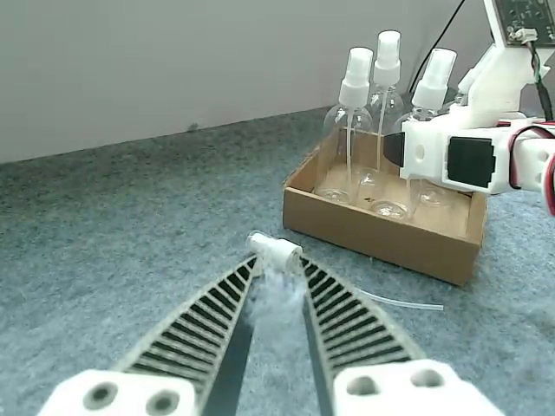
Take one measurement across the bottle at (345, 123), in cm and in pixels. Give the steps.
Physical size ~ 4.1 cm
Opposite edges: (324, 119), (371, 129)
Apparent size = sqrt((371 - 324)**2 + (129 - 119)**2) = 48 px
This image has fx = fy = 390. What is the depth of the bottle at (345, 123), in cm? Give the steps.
Distance from the camera = focal length * physical size / apparent size = 390 * 4.1 / 48 = 33.3 cm
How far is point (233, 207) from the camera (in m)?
0.364
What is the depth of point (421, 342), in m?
0.254
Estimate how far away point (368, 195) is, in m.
0.393
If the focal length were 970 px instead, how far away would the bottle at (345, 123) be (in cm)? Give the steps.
Distance from the camera = focal length * physical size / apparent size = 970 * 4.1 / 48 = 82.9 cm
